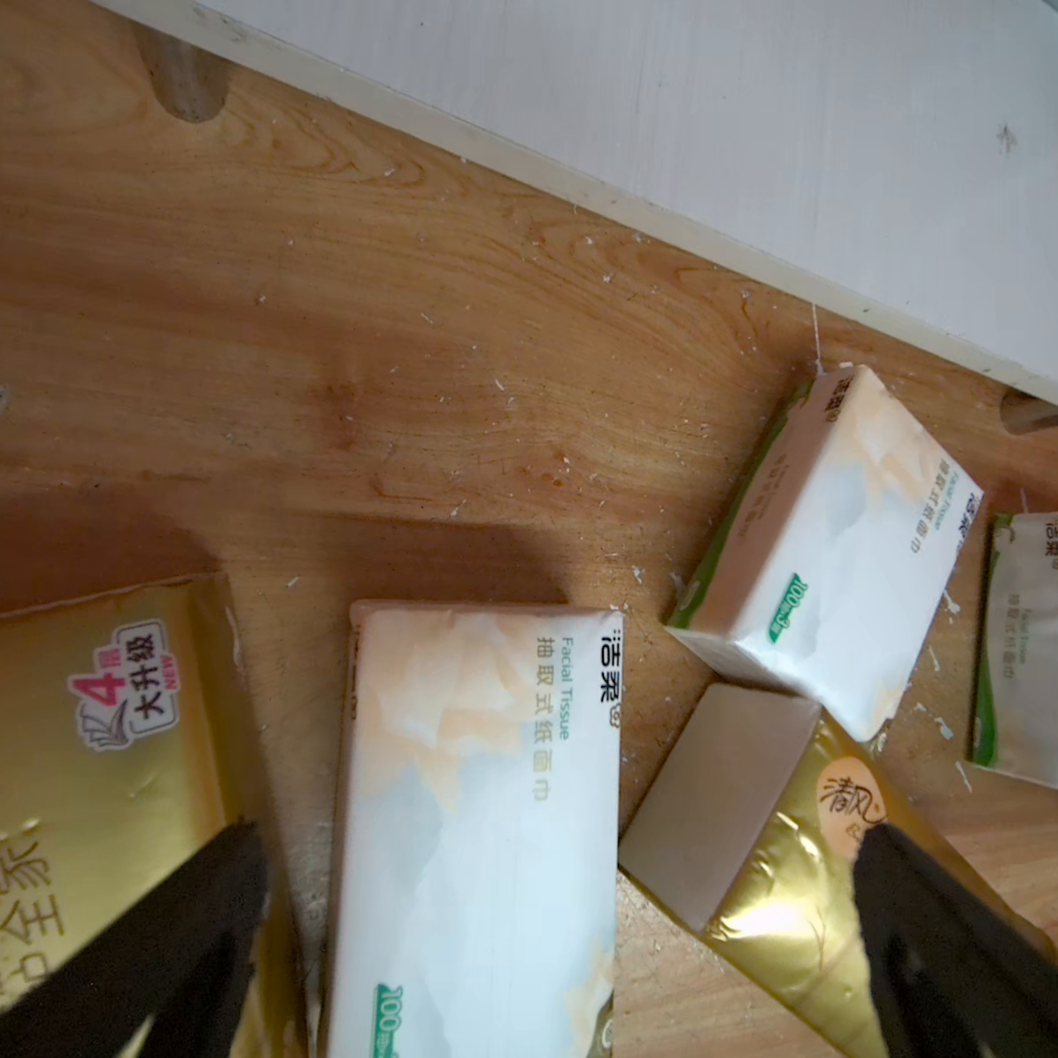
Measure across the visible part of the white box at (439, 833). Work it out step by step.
Actual size: about 8.8 cm
Opposite edges: (335, 830), (617, 840)
Size in the image = sqrt((617 - 335)^2 + (840 - 830)^2) = 282 px
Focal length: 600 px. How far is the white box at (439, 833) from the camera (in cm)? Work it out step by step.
Distance = focal length * actual size / size in the image = 600 * 8.8 / 282 = 18.7 cm
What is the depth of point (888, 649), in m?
0.241
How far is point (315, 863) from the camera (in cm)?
21.0
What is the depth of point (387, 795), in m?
0.171
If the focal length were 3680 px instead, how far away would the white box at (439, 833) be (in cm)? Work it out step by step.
Distance = focal length * actual size / size in the image = 3680 * 8.8 / 282 = 114.8 cm
